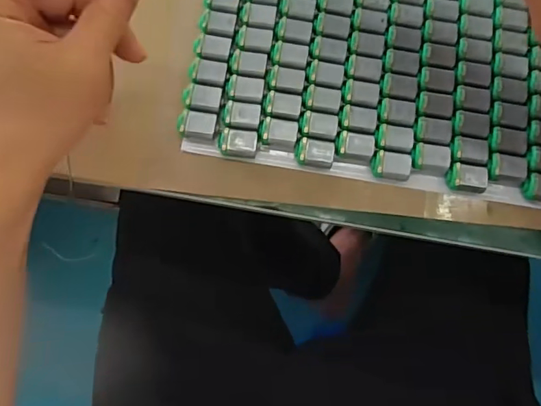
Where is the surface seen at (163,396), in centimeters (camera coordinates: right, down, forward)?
(-10.7, 19.3, 54.0)

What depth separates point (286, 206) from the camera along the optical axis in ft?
1.101

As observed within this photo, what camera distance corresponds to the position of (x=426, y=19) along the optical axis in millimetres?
339

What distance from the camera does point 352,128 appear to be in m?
0.329

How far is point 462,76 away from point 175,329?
0.404 meters

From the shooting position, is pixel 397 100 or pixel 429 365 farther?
pixel 429 365

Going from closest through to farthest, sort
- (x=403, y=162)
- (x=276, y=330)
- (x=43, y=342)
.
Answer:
(x=403, y=162) → (x=276, y=330) → (x=43, y=342)

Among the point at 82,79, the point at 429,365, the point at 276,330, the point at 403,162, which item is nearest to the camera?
the point at 82,79

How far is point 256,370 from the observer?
55.5 cm

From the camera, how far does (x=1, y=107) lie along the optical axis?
0.797 feet

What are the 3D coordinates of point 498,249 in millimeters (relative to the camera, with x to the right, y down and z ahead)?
(163, 32, 336)

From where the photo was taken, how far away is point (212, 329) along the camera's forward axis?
0.568 metres

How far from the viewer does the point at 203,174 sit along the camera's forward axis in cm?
34.2

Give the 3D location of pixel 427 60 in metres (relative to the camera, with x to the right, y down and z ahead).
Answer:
(0.117, -0.106, 0.336)

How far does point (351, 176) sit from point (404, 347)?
0.269 metres

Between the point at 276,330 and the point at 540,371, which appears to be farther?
the point at 540,371

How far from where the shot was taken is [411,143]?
1.075ft

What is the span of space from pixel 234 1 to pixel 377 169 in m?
0.163

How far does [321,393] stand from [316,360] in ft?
0.107

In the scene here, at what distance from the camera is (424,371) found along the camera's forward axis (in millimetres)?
517

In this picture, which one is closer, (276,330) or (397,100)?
(397,100)

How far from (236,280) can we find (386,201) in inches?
11.39

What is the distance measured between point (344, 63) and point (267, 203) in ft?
0.377
